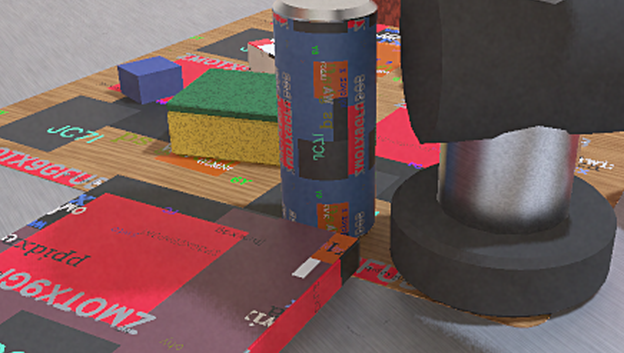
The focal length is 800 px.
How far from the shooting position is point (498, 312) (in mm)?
379

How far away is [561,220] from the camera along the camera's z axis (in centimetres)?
39.7

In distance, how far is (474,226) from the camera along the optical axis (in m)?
0.394

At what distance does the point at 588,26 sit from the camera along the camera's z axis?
0.335 metres

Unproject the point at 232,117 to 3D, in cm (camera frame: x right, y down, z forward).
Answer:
(-5.1, -3.8, 53.6)

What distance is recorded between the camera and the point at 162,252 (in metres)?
0.417

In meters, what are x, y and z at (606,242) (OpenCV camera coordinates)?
(0.147, 0.033, 0.384)

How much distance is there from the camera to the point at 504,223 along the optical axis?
15.18 inches

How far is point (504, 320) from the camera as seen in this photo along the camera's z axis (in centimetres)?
38.2

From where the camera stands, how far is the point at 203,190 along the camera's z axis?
20.25 inches

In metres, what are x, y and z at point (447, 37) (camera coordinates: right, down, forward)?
(0.056, -0.058, 0.331)

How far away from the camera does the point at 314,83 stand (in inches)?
15.86
